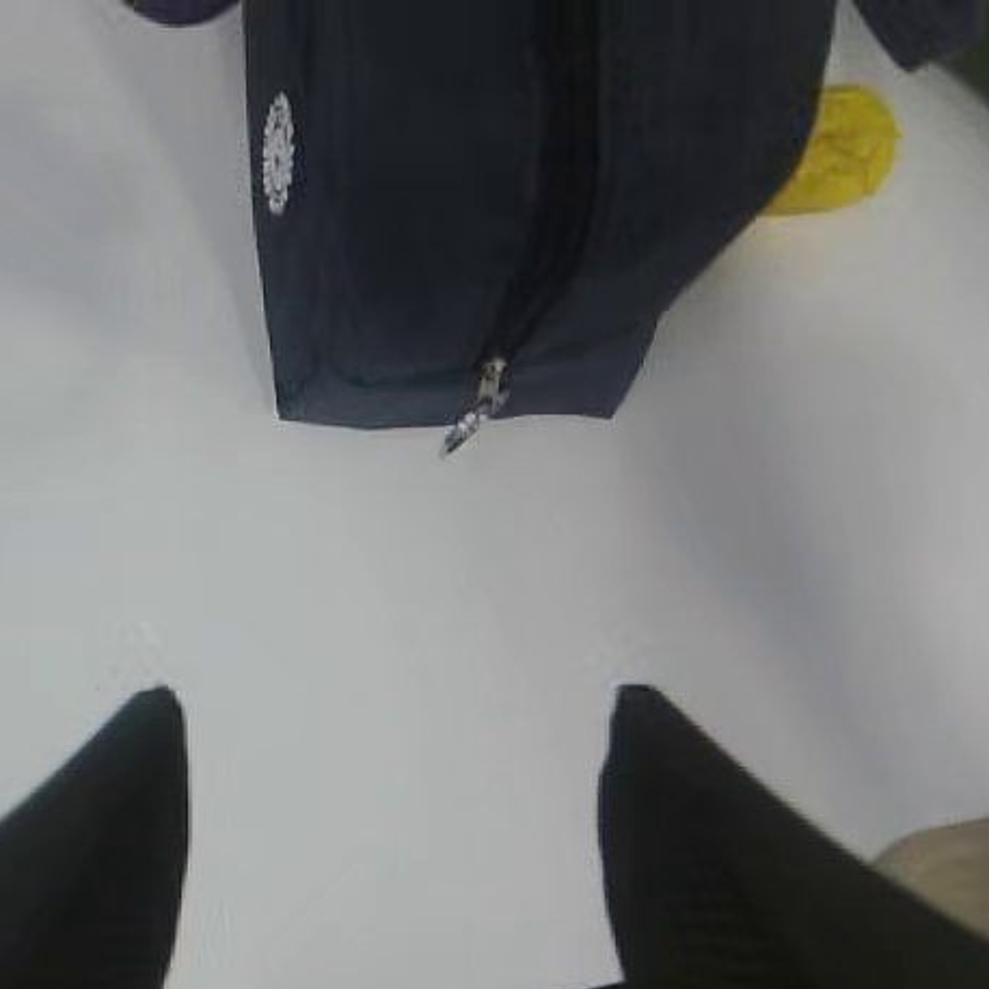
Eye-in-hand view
- Is the gripper lined up with the bag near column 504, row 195 to within 20 mm?
(1) Yes
(2) No
- 2
- left or right of the gripper, the lemon?
(1) left
(2) right
- 2
- How big a vertical shift, in the tool frame, aims the gripper at the lemon?
(1) up: 47 mm
(2) down: 47 mm
- 1
- How far forward until the jaws are level with the bag?
(1) 124 mm
(2) 182 mm
- 2
- Would the gripper still be short of the lemon after advancing 610 mm in the direction it points?
(1) Yes
(2) No
- 2
